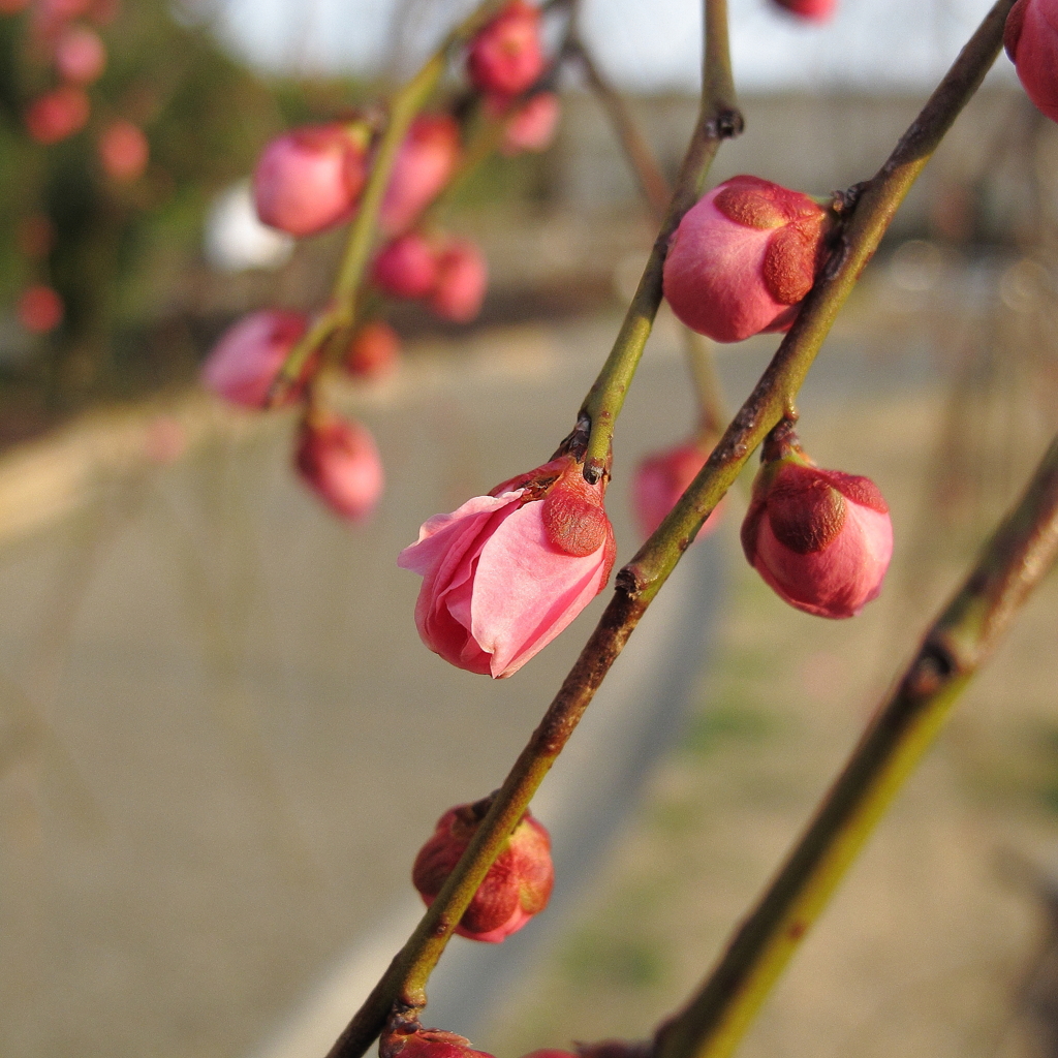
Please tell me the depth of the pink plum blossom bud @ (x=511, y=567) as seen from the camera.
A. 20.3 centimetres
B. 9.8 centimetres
B. 9.8 centimetres
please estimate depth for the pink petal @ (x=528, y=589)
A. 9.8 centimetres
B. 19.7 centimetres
A. 9.8 centimetres
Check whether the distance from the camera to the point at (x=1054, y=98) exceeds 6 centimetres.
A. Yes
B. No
A. Yes
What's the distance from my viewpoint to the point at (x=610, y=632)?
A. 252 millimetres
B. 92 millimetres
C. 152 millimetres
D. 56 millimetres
B. 92 millimetres
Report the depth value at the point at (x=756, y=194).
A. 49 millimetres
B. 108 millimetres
B. 108 millimetres
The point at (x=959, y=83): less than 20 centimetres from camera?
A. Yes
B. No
A. Yes
